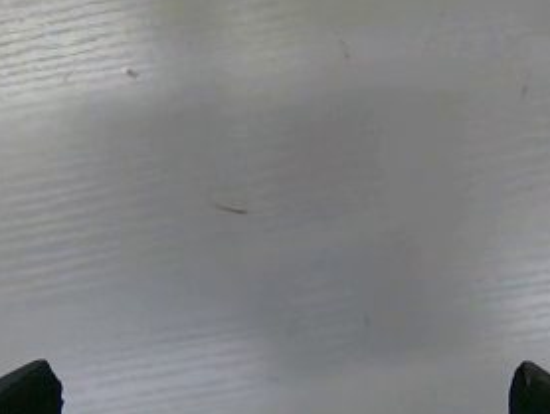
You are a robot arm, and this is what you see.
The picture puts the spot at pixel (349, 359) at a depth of 300 mm.
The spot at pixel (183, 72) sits 271 mm from the camera.
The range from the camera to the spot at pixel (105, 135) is 272 mm.
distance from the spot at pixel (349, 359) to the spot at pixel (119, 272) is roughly 94 mm
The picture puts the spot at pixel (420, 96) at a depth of 281 mm.
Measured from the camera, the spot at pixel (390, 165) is 286 mm away.
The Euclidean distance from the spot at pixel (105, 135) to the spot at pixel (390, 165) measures 101 mm.
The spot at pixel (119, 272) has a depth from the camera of 282 mm.
